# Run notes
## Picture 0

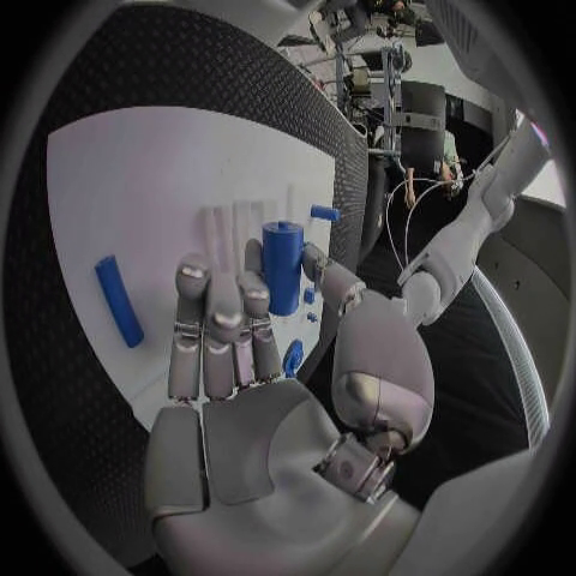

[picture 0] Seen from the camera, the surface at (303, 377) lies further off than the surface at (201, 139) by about 0.35 m.
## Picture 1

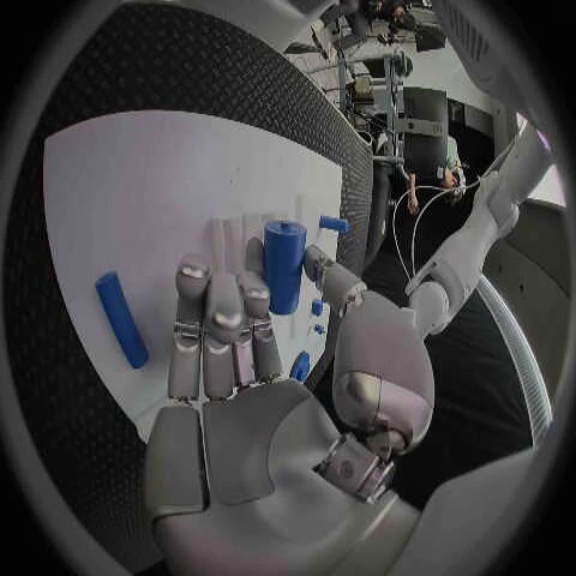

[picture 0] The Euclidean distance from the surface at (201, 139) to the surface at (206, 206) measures 0.05 m.
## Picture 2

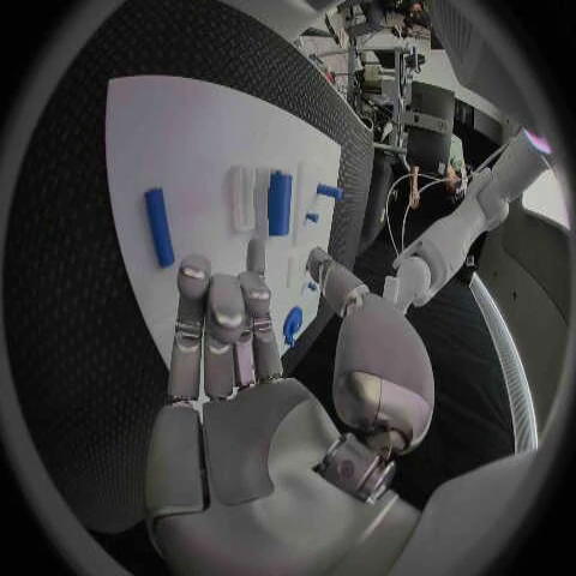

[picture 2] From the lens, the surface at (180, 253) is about 0.13 m away.
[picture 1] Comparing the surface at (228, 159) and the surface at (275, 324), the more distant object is the surface at (275, 324).
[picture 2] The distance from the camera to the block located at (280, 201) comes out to 0.17 m.
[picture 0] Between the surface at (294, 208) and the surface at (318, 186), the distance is 0.08 m.
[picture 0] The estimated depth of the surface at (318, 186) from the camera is 0.25 m.
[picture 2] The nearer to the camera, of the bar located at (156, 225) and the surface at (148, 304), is the bar located at (156, 225).
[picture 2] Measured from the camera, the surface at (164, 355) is 0.14 m away.
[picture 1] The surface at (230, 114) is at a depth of 0.10 m.
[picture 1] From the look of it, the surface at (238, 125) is 0.11 m from the camera.
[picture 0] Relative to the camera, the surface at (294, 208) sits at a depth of 0.21 m.
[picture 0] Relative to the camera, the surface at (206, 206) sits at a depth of 0.12 m.
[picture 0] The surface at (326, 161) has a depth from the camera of 0.25 m.
